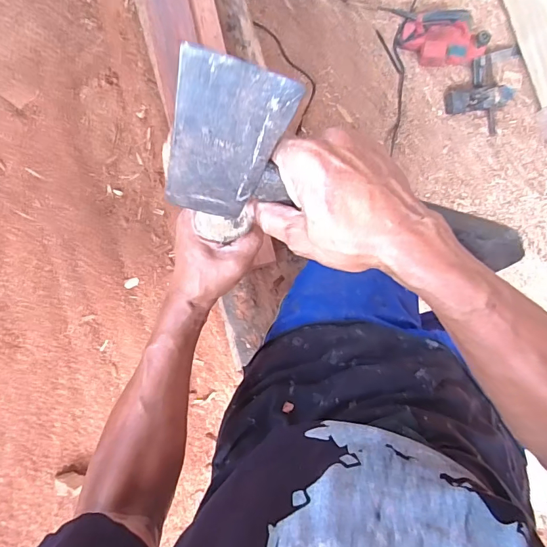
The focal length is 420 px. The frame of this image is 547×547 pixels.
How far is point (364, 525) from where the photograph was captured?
0.277 metres

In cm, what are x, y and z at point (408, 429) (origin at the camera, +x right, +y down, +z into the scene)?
(12.4, 14.4, 38.9)

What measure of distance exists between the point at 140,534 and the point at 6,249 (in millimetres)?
592

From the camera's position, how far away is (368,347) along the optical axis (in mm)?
485

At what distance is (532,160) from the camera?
4.447 feet

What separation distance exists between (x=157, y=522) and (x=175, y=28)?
64.3 centimetres

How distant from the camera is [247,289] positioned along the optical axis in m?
0.633

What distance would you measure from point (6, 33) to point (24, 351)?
1.917ft

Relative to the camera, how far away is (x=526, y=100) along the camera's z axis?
138.2cm

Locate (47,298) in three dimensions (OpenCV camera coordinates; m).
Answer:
(-0.409, 0.045, 0.751)

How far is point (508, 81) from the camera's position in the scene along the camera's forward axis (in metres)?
1.393

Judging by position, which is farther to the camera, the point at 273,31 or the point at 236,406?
the point at 273,31

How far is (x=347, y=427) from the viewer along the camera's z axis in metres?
0.373

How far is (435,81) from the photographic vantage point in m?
1.360

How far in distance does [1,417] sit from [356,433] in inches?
26.08

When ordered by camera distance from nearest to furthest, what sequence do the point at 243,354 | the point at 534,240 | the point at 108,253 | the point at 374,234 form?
the point at 374,234 < the point at 243,354 < the point at 108,253 < the point at 534,240

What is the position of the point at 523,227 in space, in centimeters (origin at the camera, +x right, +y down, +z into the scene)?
(78.2, -14.4, 132.2)

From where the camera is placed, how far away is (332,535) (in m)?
0.267

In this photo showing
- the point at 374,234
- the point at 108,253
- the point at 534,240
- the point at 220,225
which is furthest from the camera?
the point at 534,240

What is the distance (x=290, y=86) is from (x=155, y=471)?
0.343 metres

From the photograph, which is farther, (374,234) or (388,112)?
(388,112)

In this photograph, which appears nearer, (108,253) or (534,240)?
(108,253)

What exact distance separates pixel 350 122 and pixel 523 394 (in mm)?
1209
